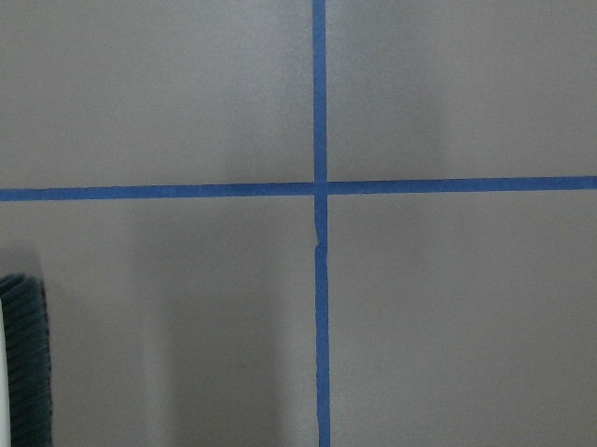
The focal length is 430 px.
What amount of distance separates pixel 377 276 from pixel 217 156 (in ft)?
0.511

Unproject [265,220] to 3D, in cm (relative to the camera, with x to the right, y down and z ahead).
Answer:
(-2.7, -0.1, 33.8)

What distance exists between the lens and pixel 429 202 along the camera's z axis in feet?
1.083

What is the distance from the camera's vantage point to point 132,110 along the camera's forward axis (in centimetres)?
34.5

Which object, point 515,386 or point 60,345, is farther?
point 60,345

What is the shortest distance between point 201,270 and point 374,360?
0.499 ft

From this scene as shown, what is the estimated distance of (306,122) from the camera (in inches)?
13.26

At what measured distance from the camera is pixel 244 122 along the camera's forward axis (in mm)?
340

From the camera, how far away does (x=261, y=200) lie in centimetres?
33.8

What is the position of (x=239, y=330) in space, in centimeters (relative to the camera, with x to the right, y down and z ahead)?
(-4.7, 8.5, 33.9)

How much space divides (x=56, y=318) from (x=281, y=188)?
0.210m

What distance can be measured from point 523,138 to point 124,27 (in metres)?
0.325

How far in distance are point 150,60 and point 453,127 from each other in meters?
0.244

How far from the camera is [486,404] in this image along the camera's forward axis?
0.326 m

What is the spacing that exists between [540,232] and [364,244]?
13.2cm

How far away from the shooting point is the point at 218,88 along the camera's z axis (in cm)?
34.1

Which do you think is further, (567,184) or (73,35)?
(73,35)

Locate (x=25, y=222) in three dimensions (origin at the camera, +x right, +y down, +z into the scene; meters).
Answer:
(-0.223, 0.000, 0.350)

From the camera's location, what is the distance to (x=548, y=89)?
12.81 inches

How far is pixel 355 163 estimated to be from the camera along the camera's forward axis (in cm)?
33.4
